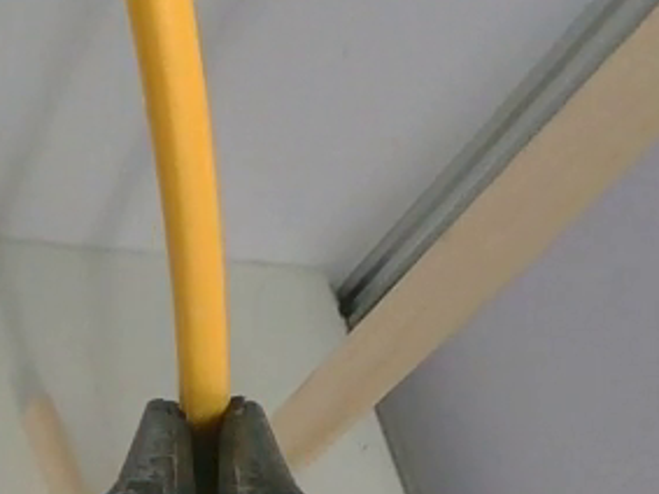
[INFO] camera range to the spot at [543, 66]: 28in
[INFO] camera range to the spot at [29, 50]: 22in
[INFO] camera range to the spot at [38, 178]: 25in
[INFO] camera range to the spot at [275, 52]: 24in
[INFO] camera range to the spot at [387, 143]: 29in
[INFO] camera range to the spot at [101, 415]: 25in
